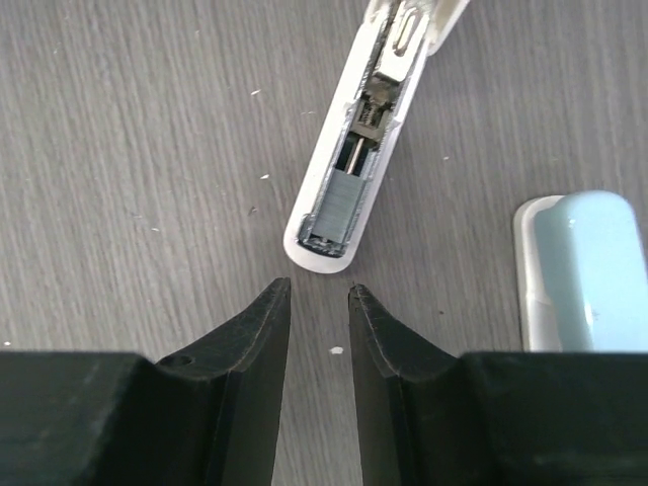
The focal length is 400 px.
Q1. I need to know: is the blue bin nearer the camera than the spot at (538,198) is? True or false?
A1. I can't see the blue bin here.

